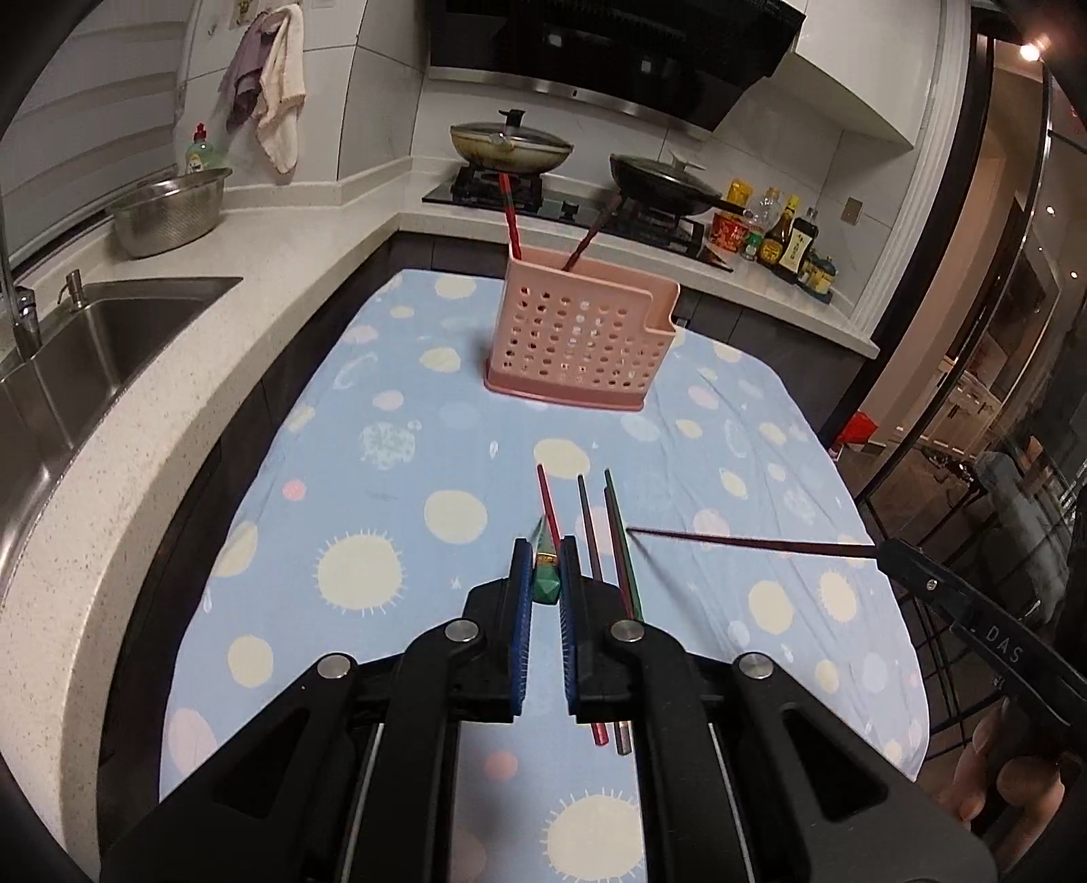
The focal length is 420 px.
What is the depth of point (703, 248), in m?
0.996
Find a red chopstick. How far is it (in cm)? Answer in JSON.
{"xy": [515, 243], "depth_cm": 37.6}
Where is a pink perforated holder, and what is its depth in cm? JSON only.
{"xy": [586, 338], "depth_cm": 39.9}
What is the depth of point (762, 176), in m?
1.113
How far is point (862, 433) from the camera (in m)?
1.312
